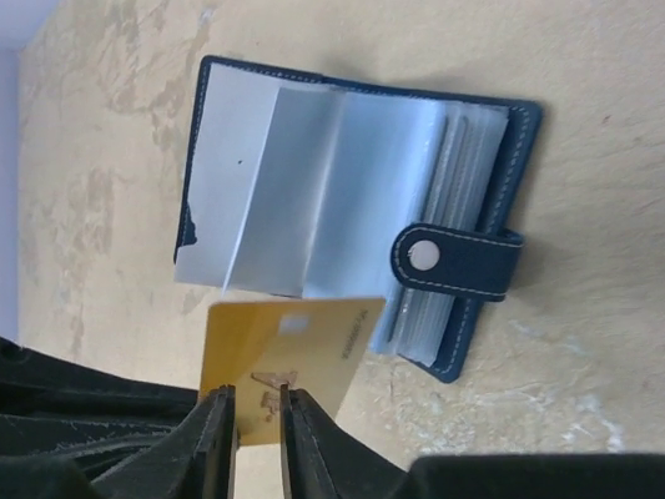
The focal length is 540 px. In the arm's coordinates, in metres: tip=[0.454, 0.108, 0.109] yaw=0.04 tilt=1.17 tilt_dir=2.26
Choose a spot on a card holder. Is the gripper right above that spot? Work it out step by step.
Card holder: at (305, 139)
Where the gripper would land: (467, 382)
Gap right in the image ≈ -0.042 m
Gap up in the image ≈ 0.097 m
Image right, in the arm's axes = (cos(yaw), sin(yaw)) = (cos(0.04), sin(0.04)) = (0.999, 0.040)
Image up, in the arm's axes = (-sin(yaw), cos(yaw)) = (-0.040, 0.999)
Move = gap right × image right + gap up × image up = -0.042 × (0.999, 0.040) + 0.097 × (-0.040, 0.999) = (-0.046, 0.095) m
New position = tip + move = (0.454, 0.108) + (-0.046, 0.095) = (0.408, 0.203) m
Length of the move = √((-0.046)² + 0.095²) = 0.106 m
Lined up (within 0.02 m)? 0.106 ≥ 0.02, so no
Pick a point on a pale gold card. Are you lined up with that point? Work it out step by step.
Pale gold card: at (280, 342)
Where the gripper would land: (467, 382)
Gap right in the image ≈ -0.013 m
Gap up in the image ≈ 0.017 m
Image right, in the arm's axes = (cos(yaw), sin(yaw)) = (cos(0.04), sin(0.04)) = (0.999, 0.040)
Image up, in the arm's axes = (-sin(yaw), cos(yaw)) = (-0.040, 0.999)
Move = gap right × image right + gap up × image up = -0.013 × (0.999, 0.040) + 0.017 × (-0.040, 0.999) = (-0.014, 0.016) m
New position = tip + move = (0.454, 0.108) + (-0.014, 0.016) = (0.440, 0.124) m
Length of the move = √((-0.014)² + 0.016²) = 0.021 m
Lined up (within 0.02 m)? 0.021 ≥ 0.02, so no
